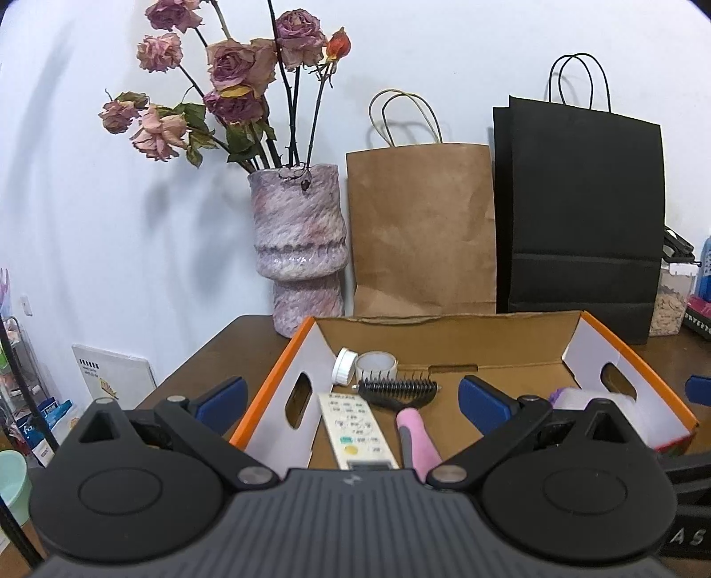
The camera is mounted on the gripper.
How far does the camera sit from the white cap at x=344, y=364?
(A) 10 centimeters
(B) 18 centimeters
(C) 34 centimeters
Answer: (C) 34 centimeters
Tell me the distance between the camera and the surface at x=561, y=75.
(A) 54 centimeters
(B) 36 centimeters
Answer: (B) 36 centimeters
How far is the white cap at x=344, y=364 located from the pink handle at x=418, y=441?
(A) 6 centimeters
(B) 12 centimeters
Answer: (B) 12 centimeters
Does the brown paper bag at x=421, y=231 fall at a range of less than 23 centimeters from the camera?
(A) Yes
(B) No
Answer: (B) No
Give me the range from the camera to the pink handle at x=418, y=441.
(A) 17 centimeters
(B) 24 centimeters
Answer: (B) 24 centimeters
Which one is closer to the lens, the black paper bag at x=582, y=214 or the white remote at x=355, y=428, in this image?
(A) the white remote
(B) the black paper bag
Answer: (A) the white remote
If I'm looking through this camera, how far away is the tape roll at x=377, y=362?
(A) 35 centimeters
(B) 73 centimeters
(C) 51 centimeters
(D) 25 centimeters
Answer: (A) 35 centimeters
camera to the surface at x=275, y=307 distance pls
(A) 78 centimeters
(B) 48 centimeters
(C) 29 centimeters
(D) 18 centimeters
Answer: (B) 48 centimeters
